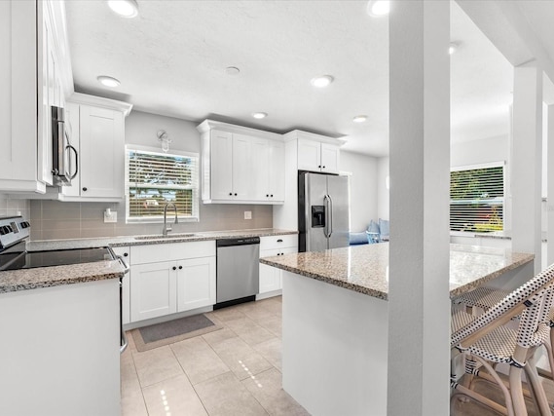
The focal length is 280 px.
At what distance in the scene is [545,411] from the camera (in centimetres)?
128

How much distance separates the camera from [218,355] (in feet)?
7.49

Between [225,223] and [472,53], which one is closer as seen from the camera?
[472,53]

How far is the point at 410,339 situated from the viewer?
0.93 meters

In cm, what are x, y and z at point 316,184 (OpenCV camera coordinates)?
(57, -34, 402)

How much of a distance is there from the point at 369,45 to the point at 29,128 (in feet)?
7.03

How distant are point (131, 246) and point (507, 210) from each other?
15.1ft

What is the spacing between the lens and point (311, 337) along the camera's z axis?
1.60m

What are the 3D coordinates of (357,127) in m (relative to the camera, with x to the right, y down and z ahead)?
(1.18, -1.19, 4.11)

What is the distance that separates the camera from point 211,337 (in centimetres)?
260

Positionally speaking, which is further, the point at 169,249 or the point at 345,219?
the point at 345,219

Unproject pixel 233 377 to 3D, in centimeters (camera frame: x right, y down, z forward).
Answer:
(-32, 122, 198)

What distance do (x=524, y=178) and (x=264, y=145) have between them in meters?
2.84

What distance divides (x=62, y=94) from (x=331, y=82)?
226 cm

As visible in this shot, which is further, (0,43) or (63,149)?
(63,149)

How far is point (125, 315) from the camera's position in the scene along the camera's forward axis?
2.64 meters

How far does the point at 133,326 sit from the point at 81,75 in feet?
7.99

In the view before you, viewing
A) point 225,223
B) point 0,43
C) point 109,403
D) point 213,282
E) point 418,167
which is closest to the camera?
point 418,167

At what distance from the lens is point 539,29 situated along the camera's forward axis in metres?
1.97

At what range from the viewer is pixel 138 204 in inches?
128

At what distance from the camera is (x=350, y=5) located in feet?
5.39

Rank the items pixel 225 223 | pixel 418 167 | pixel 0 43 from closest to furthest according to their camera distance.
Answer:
pixel 418 167 → pixel 0 43 → pixel 225 223

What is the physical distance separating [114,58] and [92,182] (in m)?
1.19
